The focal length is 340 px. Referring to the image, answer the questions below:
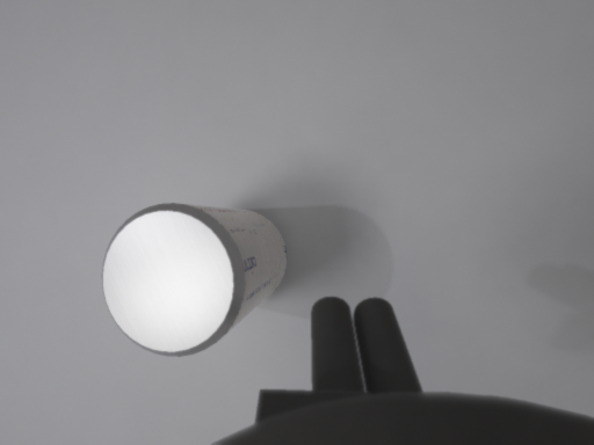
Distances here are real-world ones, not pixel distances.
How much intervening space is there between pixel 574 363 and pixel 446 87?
208mm

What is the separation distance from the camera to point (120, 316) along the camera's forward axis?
0.538ft

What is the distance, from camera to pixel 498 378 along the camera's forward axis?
0.238 m

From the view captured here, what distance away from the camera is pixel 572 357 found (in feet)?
0.757

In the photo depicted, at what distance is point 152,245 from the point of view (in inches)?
6.33

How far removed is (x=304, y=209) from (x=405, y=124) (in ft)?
0.314

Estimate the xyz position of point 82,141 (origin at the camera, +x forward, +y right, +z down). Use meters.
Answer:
(0.291, -0.183, -0.069)

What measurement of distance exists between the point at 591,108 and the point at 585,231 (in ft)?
0.270

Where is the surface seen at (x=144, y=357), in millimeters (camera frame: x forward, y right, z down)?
(283, -126, 112)

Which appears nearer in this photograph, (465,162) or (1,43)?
(465,162)

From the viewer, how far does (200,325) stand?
157 mm

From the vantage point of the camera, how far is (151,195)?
281 mm

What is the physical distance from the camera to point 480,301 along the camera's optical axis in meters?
0.240

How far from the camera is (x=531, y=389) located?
23.5 cm

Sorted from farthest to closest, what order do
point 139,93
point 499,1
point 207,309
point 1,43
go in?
point 1,43, point 139,93, point 499,1, point 207,309

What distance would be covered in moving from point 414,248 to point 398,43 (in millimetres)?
150

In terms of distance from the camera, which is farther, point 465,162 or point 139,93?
point 139,93

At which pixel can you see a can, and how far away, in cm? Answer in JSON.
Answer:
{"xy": [189, 274], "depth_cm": 15.8}
